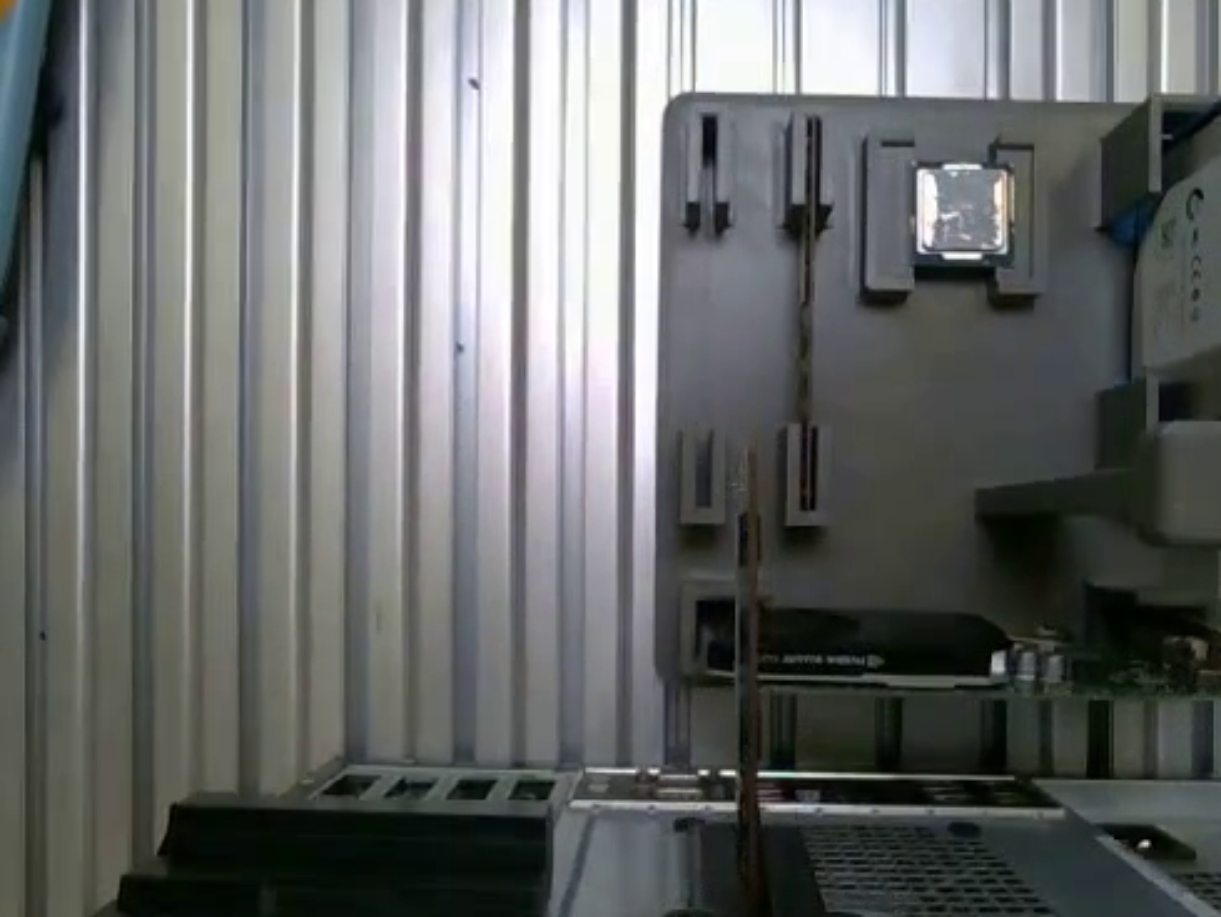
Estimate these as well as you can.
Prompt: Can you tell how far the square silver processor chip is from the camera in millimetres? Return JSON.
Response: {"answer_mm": 343}

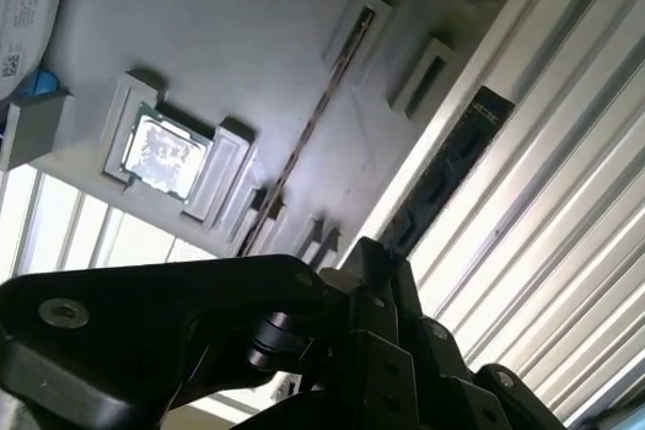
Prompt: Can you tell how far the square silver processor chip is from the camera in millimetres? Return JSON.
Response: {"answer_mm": 237}

